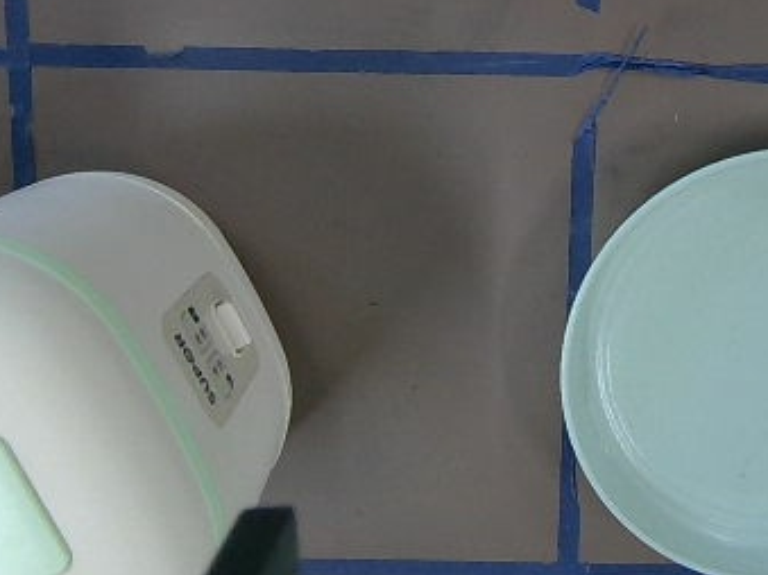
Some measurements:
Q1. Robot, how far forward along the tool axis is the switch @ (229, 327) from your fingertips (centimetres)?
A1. 22.9 centimetres

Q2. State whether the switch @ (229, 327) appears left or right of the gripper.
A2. left

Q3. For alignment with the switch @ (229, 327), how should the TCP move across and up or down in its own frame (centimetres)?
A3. left 12.6 centimetres; down 3.1 centimetres

